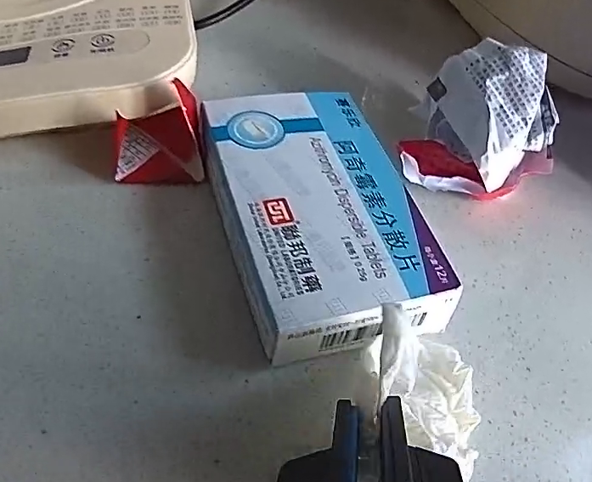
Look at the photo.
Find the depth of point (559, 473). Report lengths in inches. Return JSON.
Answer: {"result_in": 5.9}
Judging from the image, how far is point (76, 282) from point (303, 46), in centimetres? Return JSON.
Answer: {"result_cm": 18.4}
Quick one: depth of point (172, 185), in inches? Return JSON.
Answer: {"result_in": 7.8}
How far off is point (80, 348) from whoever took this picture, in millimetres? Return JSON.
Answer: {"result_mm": 151}
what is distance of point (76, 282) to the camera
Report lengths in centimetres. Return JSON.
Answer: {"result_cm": 16.5}
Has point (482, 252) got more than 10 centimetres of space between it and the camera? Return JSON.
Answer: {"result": true}
